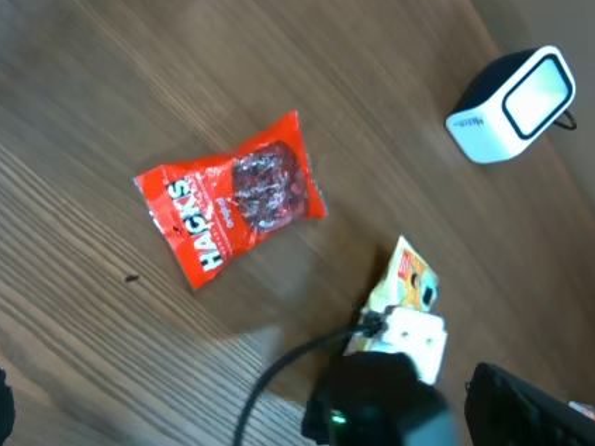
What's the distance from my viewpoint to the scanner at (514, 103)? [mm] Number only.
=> 557
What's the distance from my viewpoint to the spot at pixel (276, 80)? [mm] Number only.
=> 460
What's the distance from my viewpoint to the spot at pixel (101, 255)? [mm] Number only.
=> 378
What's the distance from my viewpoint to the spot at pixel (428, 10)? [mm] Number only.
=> 565
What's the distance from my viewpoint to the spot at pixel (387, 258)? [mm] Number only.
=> 561
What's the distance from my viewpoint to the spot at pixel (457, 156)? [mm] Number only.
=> 614
